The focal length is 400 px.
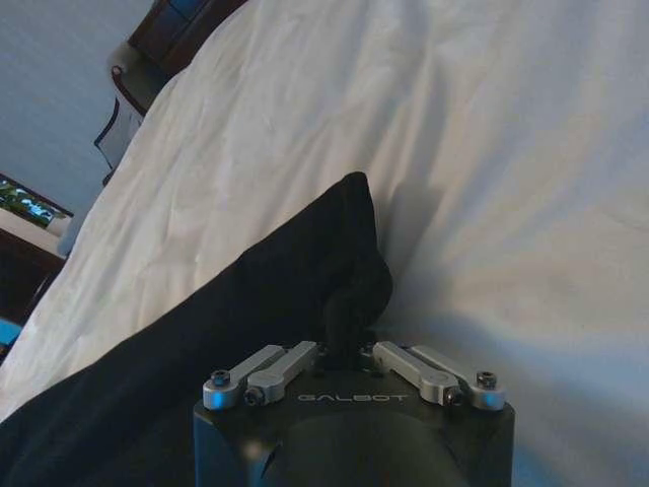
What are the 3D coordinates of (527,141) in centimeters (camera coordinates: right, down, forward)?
(10.1, -5.1, 19.1)

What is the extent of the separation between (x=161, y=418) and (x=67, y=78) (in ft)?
12.813

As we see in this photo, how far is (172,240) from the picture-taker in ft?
1.451

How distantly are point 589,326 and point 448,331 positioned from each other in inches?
2.17

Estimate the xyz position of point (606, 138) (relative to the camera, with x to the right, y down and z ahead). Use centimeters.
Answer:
(11.7, -4.4, 16.1)

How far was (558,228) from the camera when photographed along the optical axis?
0.162 m

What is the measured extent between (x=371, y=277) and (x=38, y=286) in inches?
203.50

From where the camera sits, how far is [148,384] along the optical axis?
26.6cm

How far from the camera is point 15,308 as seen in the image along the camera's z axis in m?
4.083

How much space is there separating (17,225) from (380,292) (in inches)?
219.55

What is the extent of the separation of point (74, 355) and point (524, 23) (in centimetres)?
51.4

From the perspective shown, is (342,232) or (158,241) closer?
(342,232)

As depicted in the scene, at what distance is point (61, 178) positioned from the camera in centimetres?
386.5

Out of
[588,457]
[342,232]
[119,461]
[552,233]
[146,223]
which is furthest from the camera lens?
[146,223]

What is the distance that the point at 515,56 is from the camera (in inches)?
8.75

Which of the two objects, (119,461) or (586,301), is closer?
(586,301)

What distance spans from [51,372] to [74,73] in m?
3.593

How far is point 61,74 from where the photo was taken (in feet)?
10.637

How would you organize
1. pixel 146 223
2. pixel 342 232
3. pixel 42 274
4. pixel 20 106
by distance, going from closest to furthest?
pixel 342 232, pixel 146 223, pixel 20 106, pixel 42 274

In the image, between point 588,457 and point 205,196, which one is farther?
point 205,196

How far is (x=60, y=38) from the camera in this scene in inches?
120.75

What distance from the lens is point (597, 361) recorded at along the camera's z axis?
5.25 inches

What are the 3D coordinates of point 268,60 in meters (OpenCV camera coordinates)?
(-0.076, -0.274, 0.580)
